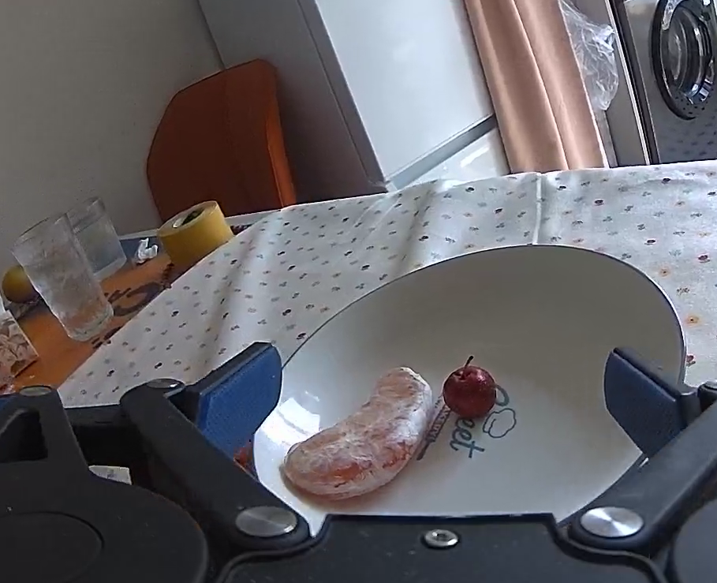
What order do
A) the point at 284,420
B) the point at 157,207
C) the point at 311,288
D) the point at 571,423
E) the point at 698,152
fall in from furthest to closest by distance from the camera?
1. the point at 698,152
2. the point at 157,207
3. the point at 311,288
4. the point at 284,420
5. the point at 571,423

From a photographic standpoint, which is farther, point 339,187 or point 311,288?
point 339,187

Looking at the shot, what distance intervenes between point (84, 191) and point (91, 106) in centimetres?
20.4

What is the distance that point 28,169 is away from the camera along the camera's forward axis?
121.6 cm

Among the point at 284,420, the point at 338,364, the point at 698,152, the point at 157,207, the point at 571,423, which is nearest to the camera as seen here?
the point at 571,423

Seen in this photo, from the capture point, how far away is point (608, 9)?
1325 millimetres

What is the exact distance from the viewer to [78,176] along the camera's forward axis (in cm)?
129.1

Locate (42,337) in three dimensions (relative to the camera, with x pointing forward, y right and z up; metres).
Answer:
(0.655, -0.393, -0.068)

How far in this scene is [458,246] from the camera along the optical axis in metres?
0.443

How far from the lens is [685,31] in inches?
58.90

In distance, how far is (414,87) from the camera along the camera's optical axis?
1.099 m

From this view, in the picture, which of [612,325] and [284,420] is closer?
[612,325]

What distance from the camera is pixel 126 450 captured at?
0.296ft

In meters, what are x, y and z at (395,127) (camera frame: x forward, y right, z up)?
(1.095, 0.068, 0.313)

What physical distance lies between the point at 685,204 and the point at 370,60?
0.799 m

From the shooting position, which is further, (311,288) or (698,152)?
(698,152)

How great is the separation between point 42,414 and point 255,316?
0.389 m

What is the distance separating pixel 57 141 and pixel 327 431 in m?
1.267

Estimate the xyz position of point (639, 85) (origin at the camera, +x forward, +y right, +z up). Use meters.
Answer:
(1.432, 0.777, 0.565)

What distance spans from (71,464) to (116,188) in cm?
142.3

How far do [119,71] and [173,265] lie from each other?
87.1 cm

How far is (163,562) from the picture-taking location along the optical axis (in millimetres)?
54

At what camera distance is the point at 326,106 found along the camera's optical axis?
110.6cm
